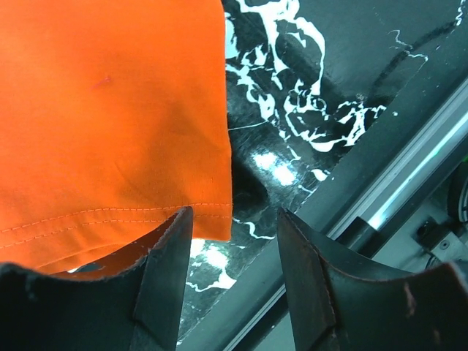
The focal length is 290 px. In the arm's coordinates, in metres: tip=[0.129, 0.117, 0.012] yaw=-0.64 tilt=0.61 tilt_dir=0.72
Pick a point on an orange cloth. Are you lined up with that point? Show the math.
Orange cloth: at (114, 140)
Where the gripper would land if it went straight down: (232, 213)
Error right in the picture ~ -0.055 m
Error up in the picture ~ 0.042 m
Picture right, in the arm's axes = (cos(yaw), sin(yaw)) = (cos(-0.64), sin(-0.64)) = (0.802, -0.597)
Picture up, in the arm's axes = (-sin(yaw), cos(yaw)) = (0.597, 0.802)
Move = error right * picture right + error up * picture up = -0.055 * (0.802, -0.597) + 0.042 * (0.597, 0.802) = (-0.019, 0.067) m
New position = tip + move = (0.129, 0.117) + (-0.019, 0.067) = (0.110, 0.184) m
Length of the move = sqrt((-0.019)**2 + 0.067**2) = 0.070 m
Lined up (within 0.02 m)? 0.070 >= 0.02, so no
